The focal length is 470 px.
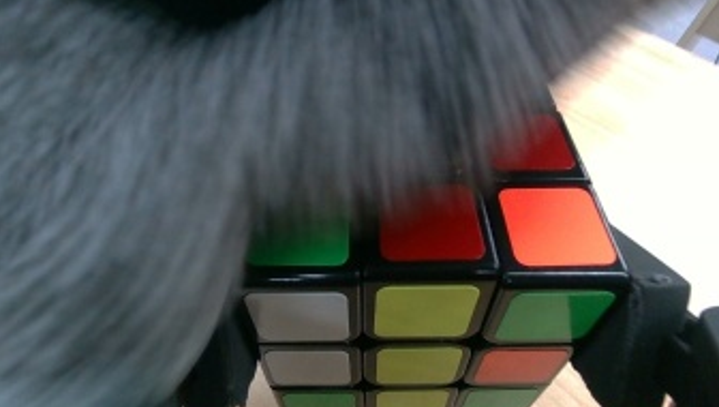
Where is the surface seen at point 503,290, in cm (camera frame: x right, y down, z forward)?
(2.2, 1.3, 7.0)

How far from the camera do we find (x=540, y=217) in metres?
0.075

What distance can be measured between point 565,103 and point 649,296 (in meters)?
0.291

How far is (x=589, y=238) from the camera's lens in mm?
73

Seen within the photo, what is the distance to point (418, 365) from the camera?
0.087 meters

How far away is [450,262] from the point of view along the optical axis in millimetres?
69

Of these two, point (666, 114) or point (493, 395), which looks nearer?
point (493, 395)

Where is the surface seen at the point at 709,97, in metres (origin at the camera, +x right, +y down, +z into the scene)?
(0.281, -0.085, 0.367)

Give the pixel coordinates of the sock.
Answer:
(129,163)

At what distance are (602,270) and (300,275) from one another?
0.149 feet

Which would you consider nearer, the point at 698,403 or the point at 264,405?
the point at 698,403

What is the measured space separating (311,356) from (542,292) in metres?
0.042

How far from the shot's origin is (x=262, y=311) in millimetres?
74

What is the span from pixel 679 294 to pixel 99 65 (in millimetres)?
86

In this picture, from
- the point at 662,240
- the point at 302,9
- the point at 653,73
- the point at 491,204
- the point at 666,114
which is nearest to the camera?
the point at 302,9

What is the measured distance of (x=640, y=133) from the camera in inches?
12.44

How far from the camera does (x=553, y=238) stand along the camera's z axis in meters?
0.073

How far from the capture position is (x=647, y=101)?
0.346 metres
